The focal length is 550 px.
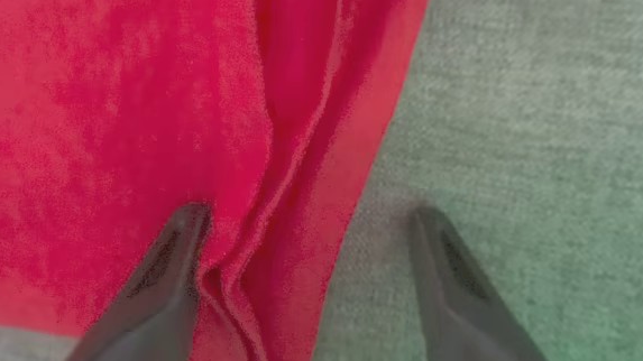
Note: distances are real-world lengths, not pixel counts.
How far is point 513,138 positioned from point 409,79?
0.064 ft

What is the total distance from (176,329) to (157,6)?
0.057 metres

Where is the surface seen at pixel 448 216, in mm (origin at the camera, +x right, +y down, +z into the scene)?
(21, 6, 94)

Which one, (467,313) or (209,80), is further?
(209,80)

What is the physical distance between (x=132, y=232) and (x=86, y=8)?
0.044 m

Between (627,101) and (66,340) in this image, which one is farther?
(66,340)

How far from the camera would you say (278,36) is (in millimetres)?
95

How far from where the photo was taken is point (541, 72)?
90mm

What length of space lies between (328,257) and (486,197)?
0.029 m

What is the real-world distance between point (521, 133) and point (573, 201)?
1.3 centimetres

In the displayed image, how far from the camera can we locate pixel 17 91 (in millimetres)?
106

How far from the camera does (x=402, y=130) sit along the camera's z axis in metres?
0.094

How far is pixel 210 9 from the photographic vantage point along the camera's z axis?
98 millimetres

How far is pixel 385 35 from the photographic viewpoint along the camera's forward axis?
9.1cm

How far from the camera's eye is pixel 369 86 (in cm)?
9.3

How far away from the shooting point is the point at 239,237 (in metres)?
0.097

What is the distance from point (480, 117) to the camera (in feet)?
0.300

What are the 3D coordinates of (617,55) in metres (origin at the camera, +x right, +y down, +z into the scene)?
(0.047, -0.020, 0.088)

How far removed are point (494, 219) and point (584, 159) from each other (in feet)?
0.055

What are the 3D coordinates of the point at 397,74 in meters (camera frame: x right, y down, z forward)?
(0.013, -0.018, 0.093)
